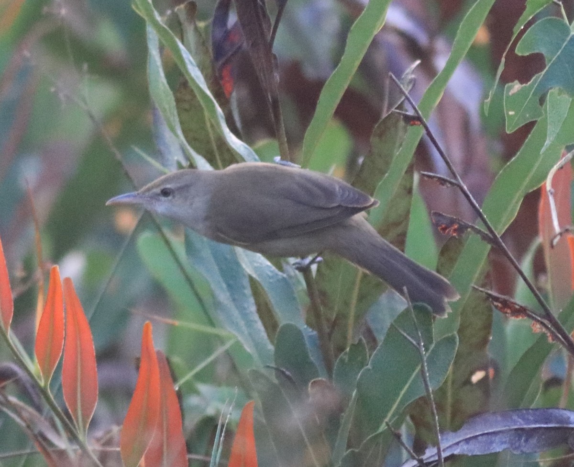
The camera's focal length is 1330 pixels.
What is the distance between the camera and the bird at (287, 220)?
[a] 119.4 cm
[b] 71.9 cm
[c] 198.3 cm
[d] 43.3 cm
[b] 71.9 cm
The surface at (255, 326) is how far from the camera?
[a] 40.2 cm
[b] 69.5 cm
[b] 69.5 cm
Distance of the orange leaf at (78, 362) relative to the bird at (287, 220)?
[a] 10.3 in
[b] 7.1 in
[b] 7.1 in
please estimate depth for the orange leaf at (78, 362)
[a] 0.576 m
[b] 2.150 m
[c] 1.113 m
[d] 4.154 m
[a] 0.576 m
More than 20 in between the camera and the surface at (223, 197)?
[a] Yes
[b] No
[a] Yes
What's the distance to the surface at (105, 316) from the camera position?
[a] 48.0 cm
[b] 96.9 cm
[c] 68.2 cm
[b] 96.9 cm
